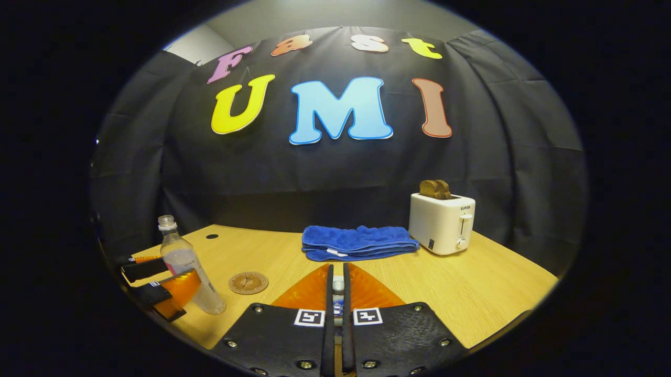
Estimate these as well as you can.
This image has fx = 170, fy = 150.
Is the round coaster at (248, 283) out past 14 centimeters from the camera?
(A) No (B) Yes

(B) Yes

Is pixel (384, 85) at less than 30 centimeters from the camera?
(A) No (B) Yes

(A) No

I'd like the distance from the camera to the folded blue towel at (356, 242).
(A) 11.0 centimeters (B) 22.6 centimeters (C) 46.7 centimeters (D) 5.3 centimeters

(C) 46.7 centimeters

What's the camera depth reading for pixel (226, 84)?
(A) 26.8 centimeters (B) 55.7 centimeters (C) 6.2 centimeters (D) 12.9 centimeters

(B) 55.7 centimeters

